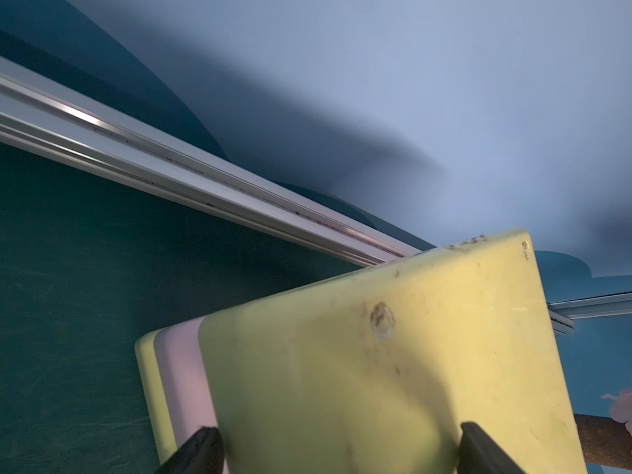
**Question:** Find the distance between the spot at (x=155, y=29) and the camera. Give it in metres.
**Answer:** It's about 0.183 metres away.

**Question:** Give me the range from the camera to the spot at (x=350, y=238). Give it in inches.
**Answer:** The camera is 11.8 inches from the spot at (x=350, y=238).

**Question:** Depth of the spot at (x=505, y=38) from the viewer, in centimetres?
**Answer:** Around 16.2 centimetres.

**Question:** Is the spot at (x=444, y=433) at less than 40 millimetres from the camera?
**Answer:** No.

